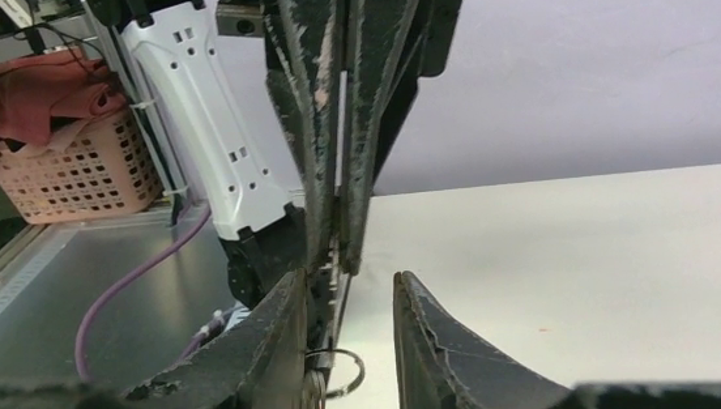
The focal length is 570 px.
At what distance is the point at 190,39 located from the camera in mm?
453

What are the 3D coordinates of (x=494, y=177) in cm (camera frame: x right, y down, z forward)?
(19.3, -3.9, 81.8)

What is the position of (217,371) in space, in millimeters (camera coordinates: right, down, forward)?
(-21, 24, 80)

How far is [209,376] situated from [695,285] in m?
0.585

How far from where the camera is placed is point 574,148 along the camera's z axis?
780mm

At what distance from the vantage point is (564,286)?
1.905 ft

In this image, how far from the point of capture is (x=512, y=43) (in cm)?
71.6

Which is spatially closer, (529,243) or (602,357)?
(602,357)

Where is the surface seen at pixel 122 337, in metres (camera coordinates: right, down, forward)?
(-0.272, 0.152, 0.636)

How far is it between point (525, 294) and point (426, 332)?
20.21 inches

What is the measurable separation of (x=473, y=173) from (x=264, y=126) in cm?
30.9

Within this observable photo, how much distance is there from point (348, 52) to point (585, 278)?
518 mm

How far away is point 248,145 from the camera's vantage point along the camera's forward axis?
484mm

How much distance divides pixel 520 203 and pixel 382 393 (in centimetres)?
33.9

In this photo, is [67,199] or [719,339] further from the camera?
[67,199]

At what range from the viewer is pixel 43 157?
0.832 meters

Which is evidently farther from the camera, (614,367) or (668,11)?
(668,11)

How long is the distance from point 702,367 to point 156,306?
0.572 m

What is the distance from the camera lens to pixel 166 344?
2.013ft

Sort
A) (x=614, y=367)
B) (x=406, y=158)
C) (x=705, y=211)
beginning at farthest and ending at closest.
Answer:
1. (x=406, y=158)
2. (x=705, y=211)
3. (x=614, y=367)

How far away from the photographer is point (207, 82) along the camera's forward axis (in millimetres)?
462

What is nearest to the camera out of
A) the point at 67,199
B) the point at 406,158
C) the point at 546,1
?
the point at 546,1

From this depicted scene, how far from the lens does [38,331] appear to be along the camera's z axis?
676mm
